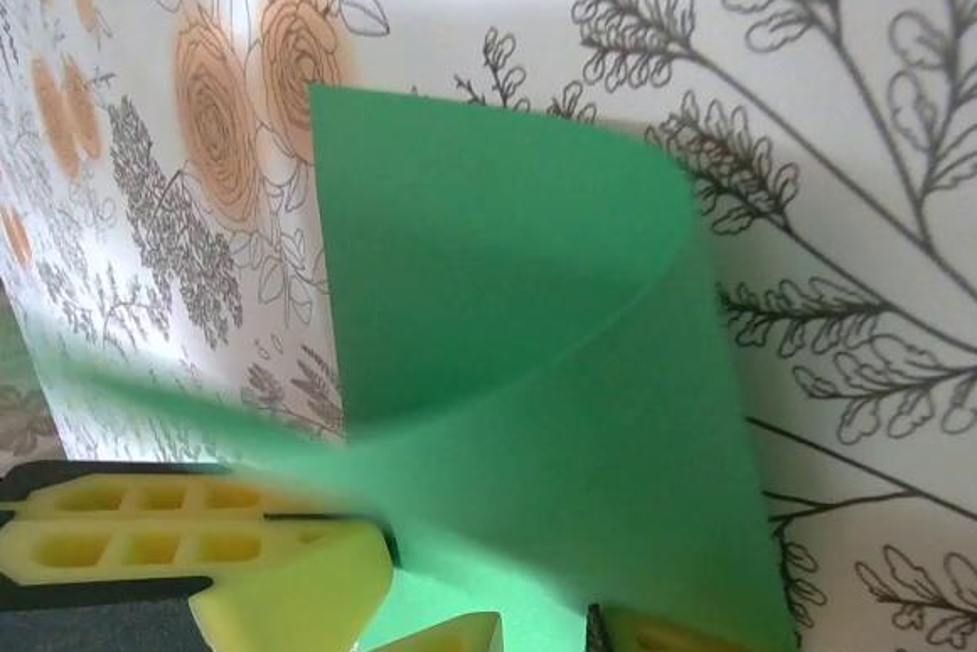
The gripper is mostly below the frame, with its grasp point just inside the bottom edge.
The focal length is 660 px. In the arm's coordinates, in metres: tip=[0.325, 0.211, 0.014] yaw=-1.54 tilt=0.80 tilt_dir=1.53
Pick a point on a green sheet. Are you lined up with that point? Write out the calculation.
Green sheet: at (548, 438)
Where the gripper would land if it went straight down: (575, 622)
Error right in the image ~ -0.004 m
Error up in the image ~ 0.029 m
Image right, in the arm's axes = (cos(yaw), sin(yaw)) = (cos(-1.54), sin(-1.54)) = (0.031, -1.000)
Image up, in the arm's axes = (-sin(yaw), cos(yaw)) = (1.000, 0.031)
Move = error right * image right + error up * image up = -0.004 * (0.031, -1.000) + 0.029 * (1.000, 0.031) = (0.029, 0.005) m
Target = tip + move = (0.325, 0.211) + (0.029, 0.005) = (0.354, 0.216) m
Length of the move = sqrt(0.029**2 + 0.005**2) = 0.029 m
Lined up (within 0.02 m)? 0.029 >= 0.02, so no
